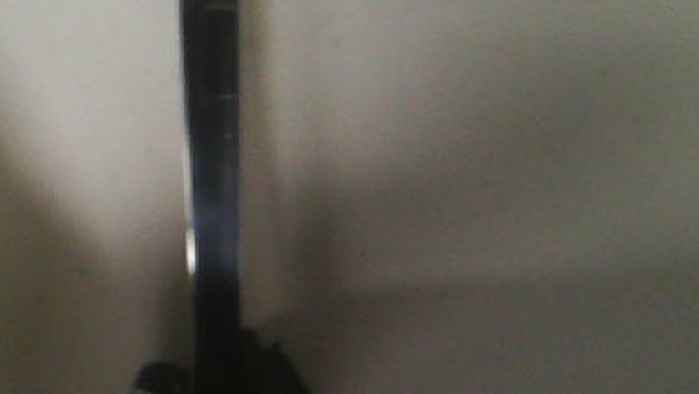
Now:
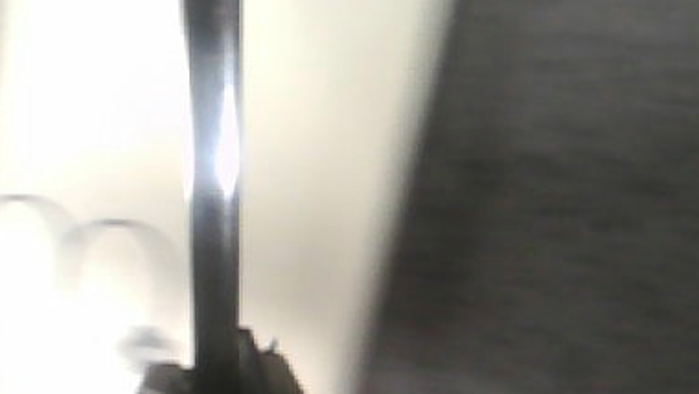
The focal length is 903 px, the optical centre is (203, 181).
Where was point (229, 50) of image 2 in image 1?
moved
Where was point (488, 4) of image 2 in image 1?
out of view
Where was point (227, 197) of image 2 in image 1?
moved
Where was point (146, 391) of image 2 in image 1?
on the gripper
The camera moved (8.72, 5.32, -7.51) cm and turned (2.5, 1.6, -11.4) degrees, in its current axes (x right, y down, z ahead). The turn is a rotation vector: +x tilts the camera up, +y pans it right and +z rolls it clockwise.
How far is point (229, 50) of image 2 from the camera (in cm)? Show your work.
Same point in image 1: it moved, so can't triangulate
Estimated depth ≈ 11.6 cm
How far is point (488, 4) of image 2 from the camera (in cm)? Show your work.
Same point in image 1: out of view, so can't triangulate
Estimated depth ≈ 18.2 cm
